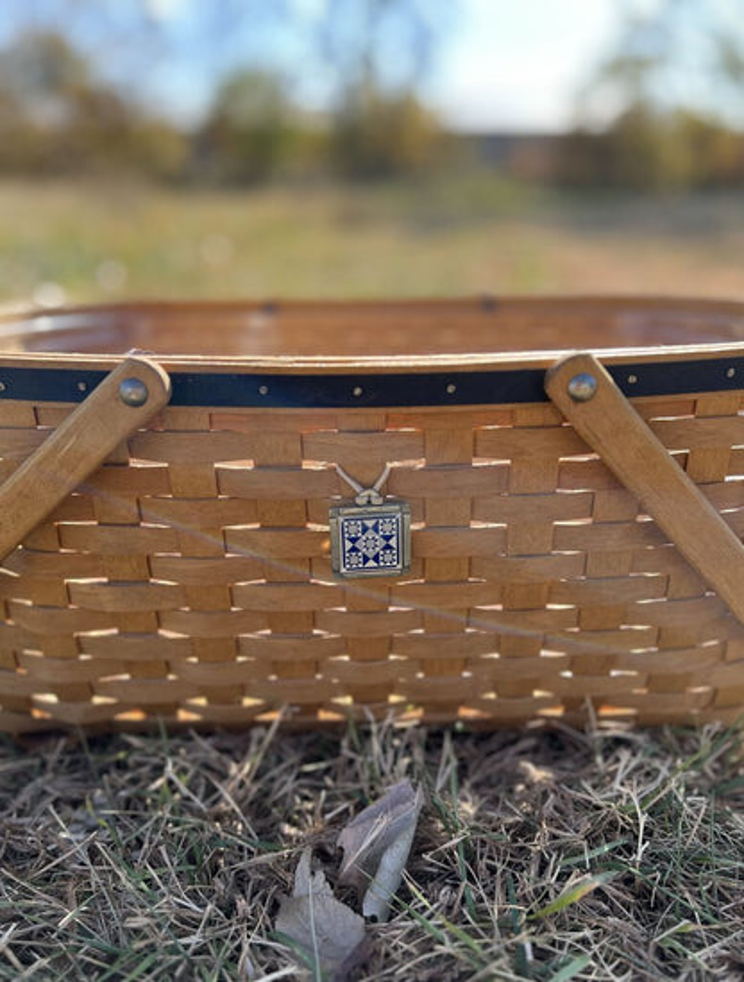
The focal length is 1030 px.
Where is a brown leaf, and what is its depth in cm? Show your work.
Pixel: (380, 846)
Edge pixels: (365, 916), (403, 780)
Span in pixels = sqrt((403 - 365)^2 + (916 - 780)^2) = 141 px
Physical span ≈ 5.0 cm
Depth = focal length * physical span / span in pixels = 1030 * 5.0 / 141 = 36.5 cm
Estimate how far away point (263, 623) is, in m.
0.391
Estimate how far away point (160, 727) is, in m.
0.426
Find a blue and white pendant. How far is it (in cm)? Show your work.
Pixel: (371, 533)
Edge pixels: (372, 575), (385, 469)
Span in pixels = sqrt((385 - 372)^2 + (575 - 469)^2) = 107 px
Physical span ≈ 3.8 cm
Depth = focal length * physical span / span in pixels = 1030 * 3.8 / 107 = 36.6 cm
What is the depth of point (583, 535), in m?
0.374
